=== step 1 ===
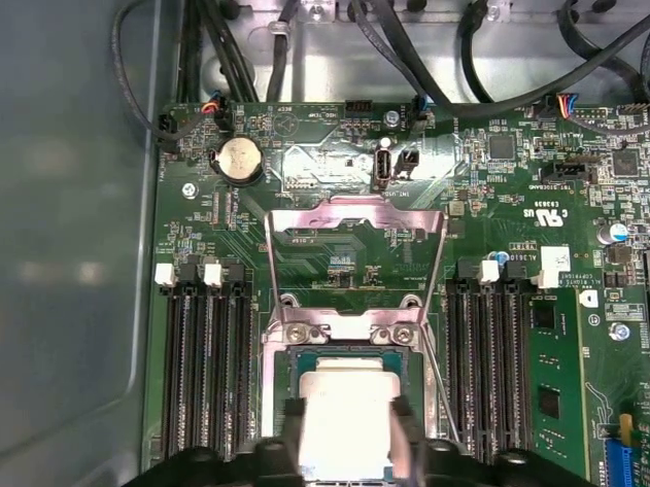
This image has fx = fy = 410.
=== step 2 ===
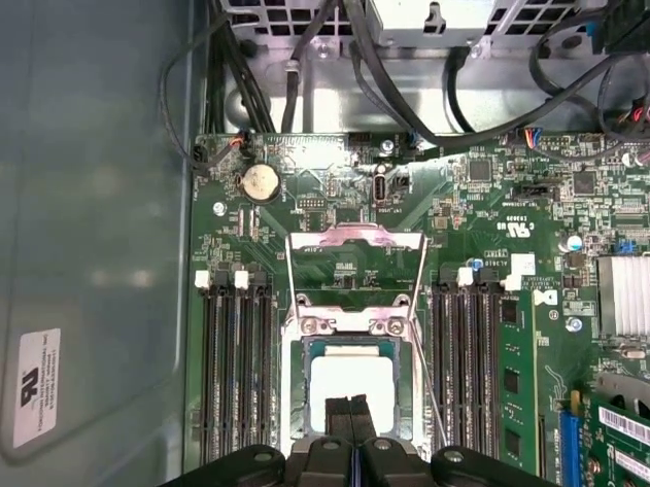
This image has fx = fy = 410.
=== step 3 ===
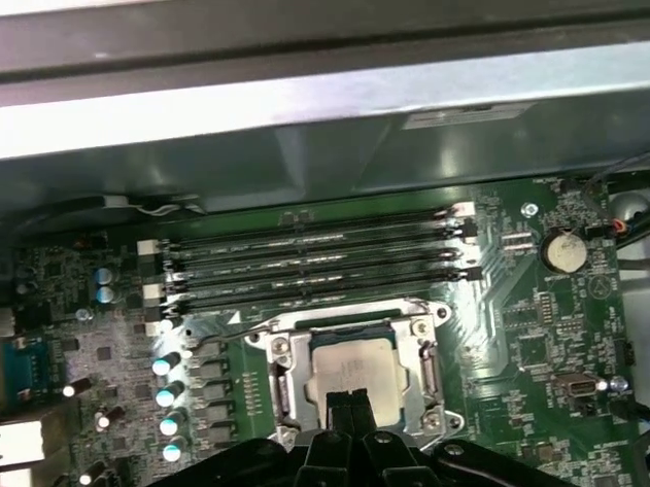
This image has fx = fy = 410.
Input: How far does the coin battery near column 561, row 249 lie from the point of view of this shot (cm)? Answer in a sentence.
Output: The depth of the coin battery near column 561, row 249 is 20.3 cm.
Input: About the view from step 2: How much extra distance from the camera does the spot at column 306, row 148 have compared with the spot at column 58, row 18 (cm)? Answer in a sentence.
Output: The spot at column 306, row 148 is farther from the camera than the spot at column 58, row 18 by 10.9 cm.
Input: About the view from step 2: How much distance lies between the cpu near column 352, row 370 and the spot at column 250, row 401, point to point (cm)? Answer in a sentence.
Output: A straight line from the cpu near column 352, row 370 to the spot at column 250, row 401 would be 5.8 cm long.
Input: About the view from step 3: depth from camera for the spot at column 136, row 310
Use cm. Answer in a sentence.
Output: The spot at column 136, row 310 lies at roughly 20.1 cm from the camera.
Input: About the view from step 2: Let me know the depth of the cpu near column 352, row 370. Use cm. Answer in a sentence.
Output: The scene depth at the cpu near column 352, row 370 is 21.2 cm.
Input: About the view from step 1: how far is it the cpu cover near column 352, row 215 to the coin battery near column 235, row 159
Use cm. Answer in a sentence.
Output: The 3D distance between the cpu cover near column 352, row 215 and the coin battery near column 235, row 159 comes to 6.0 cm.
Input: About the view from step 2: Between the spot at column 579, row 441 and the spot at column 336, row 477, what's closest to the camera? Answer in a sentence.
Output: For the spot at column 579, row 441 versus the spot at column 336, row 477, closer to the camera is the spot at column 336, row 477.
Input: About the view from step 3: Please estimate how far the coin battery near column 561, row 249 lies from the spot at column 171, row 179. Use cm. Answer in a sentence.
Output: The actual distance between the coin battery near column 561, row 249 and the spot at column 171, row 179 is close to 18.4 cm.
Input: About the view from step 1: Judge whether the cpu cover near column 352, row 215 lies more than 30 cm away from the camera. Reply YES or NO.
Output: NO.
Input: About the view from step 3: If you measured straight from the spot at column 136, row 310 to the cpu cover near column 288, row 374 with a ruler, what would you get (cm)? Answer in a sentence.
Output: The vector from the spot at column 136, row 310 to the cpu cover near column 288, row 374 has a length of 8.2 cm.
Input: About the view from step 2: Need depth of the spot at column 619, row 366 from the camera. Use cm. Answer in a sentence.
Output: The spot at column 619, row 366 lies at roughly 21.7 cm from the camera.
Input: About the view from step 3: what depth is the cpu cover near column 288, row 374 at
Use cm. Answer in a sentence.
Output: Relative to the camera, the cpu cover near column 288, row 374 sits at a depth of 19.5 cm.
